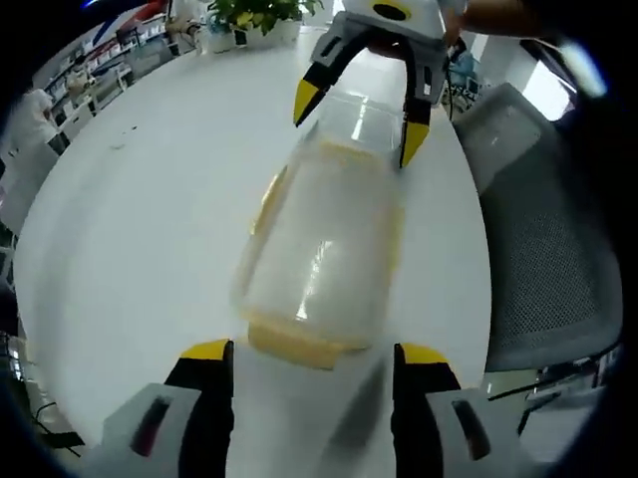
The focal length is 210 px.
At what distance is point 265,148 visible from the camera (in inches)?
8.50

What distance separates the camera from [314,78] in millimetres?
145

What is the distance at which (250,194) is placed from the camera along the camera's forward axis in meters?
0.19

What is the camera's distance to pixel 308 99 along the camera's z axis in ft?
0.52

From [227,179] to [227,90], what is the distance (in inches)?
10.49

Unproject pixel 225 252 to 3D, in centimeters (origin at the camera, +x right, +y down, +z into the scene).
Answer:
(-7.4, 0.5, 16.1)

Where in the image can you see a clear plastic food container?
[323,250]

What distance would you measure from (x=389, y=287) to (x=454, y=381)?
0.10m

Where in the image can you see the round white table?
[130,219]

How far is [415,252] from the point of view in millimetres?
173

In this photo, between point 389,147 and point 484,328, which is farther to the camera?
point 389,147

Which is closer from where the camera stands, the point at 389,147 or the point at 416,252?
the point at 416,252

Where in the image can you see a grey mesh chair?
(544, 239)

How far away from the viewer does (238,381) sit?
0.12 metres

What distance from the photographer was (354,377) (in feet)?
0.42

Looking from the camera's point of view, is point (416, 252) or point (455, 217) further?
point (455, 217)

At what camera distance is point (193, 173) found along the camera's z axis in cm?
19.7

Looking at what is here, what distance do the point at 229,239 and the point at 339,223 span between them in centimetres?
9.4

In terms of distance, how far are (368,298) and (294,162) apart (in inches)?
5.94

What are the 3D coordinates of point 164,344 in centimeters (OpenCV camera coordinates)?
(-12.2, 7.9, 12.4)
